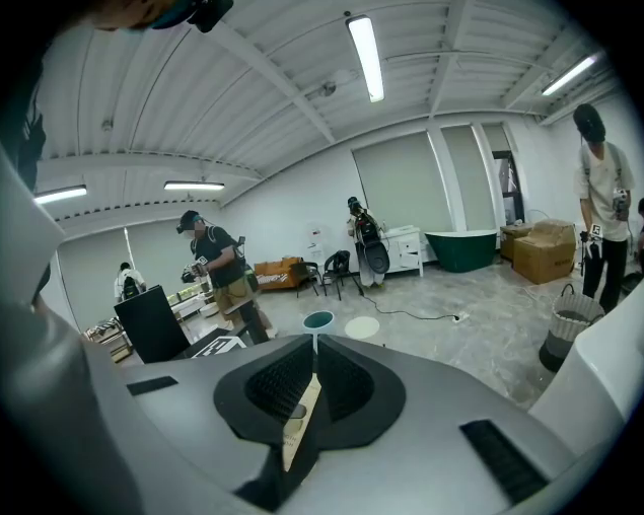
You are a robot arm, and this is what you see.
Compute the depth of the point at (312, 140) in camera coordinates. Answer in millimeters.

Around 2550 millimeters.

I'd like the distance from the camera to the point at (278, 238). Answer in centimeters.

Depth: 365.2 centimeters.

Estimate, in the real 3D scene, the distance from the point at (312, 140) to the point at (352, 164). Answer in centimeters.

Around 91.4 centimeters, point to point.

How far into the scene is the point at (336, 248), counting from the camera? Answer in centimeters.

Roughly 320.1 centimeters from the viewpoint.

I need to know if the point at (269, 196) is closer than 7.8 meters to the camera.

Yes.

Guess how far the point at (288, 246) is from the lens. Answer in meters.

Estimated at 3.589 meters.

